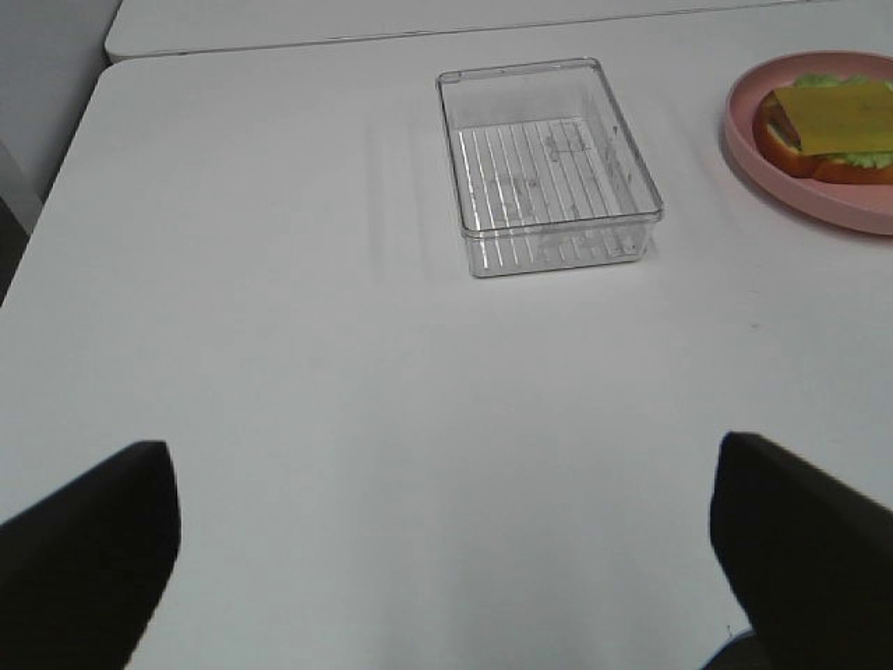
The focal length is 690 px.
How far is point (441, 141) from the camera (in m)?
0.58
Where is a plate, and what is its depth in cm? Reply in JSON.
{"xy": [823, 196], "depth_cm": 48.1}
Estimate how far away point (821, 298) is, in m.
0.46
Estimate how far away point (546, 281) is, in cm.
47.8
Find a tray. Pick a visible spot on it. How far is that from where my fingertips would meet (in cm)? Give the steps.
Where the fingertips would meet: at (443, 485), depth ≈ 12.1 cm
Tray: at (551, 168), depth ≈ 55.6 cm
Ahead = object depth - fingertip depth = 55.6 - 12.1 = 43.5 cm
Right of the fingertips ≈ 8.7 cm
Down from the fingertips ≈ -14.2 cm
Total distance = √(ahead² + right² + down²) = √(43.5² + 8.7² + (-14.2)²) = 46.6 cm
